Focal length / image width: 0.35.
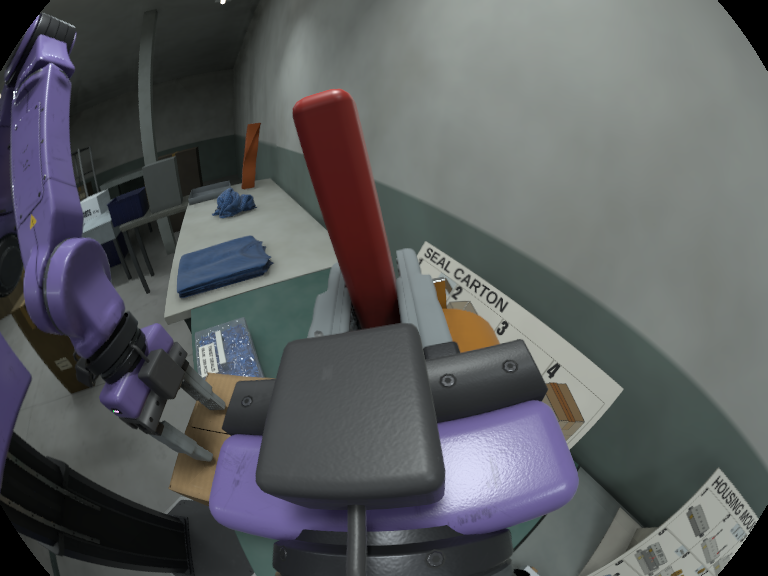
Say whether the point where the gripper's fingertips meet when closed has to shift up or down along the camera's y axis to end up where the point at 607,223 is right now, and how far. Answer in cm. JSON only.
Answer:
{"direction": "up", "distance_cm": 8.4}

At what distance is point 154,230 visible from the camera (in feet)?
9.786

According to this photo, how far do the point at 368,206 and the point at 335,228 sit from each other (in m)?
0.015

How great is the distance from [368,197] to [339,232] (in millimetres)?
17

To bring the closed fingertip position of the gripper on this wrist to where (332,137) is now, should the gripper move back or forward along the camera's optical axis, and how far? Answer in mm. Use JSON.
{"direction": "back", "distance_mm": 81}

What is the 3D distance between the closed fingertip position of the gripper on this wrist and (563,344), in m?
0.299

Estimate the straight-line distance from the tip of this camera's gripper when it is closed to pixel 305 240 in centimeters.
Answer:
96.5

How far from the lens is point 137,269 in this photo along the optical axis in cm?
167.1

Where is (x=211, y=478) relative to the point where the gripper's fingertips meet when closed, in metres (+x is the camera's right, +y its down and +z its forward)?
(-0.182, 0.214, 0.033)

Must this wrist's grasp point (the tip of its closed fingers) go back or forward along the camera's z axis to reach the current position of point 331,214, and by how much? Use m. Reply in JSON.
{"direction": "back", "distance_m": 0.064}

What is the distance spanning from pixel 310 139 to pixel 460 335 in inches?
5.23

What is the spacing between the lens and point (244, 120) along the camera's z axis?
303.8cm

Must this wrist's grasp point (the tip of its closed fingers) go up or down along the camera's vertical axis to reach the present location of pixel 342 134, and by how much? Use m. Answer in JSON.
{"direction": "up", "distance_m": 0.043}

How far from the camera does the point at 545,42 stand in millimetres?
227

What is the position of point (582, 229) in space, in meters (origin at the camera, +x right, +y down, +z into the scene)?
(0.296, -0.087, 0.313)

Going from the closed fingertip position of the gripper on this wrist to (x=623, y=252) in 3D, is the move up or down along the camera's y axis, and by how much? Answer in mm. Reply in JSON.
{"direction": "up", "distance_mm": 42}

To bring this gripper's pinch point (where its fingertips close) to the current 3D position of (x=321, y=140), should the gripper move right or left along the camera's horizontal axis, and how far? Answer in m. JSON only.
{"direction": "left", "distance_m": 0.017}

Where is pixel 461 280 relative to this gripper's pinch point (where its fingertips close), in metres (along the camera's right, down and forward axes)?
(0.134, -0.005, 0.275)

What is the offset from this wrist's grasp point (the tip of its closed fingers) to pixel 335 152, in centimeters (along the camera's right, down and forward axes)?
(-1.2, -3.8, -7.7)

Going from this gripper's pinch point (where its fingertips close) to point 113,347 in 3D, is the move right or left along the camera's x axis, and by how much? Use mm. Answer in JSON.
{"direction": "left", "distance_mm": 206}
